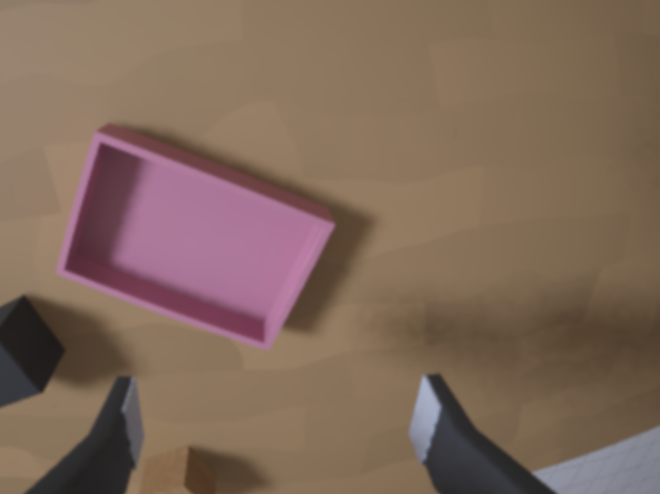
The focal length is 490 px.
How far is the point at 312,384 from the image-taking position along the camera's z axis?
229 millimetres

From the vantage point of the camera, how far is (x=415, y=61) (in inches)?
6.84

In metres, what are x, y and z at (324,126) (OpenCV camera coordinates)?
(-0.002, -0.045, 0.179)

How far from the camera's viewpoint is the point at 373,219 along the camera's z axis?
19.7 centimetres

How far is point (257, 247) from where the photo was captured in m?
0.191

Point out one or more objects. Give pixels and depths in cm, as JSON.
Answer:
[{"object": "tray", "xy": [191, 238], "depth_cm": 18.5}, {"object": "cube", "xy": [8, 354], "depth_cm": 16.1}]

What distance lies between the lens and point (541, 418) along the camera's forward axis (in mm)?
270

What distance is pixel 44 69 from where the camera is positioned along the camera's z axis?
15.1 cm

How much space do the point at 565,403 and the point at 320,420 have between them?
0.154 m

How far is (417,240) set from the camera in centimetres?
20.5

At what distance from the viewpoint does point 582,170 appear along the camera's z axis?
20.4 centimetres

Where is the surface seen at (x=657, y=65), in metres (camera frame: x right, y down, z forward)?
(0.163, -0.083, 0.189)

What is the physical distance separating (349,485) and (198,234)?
0.180m
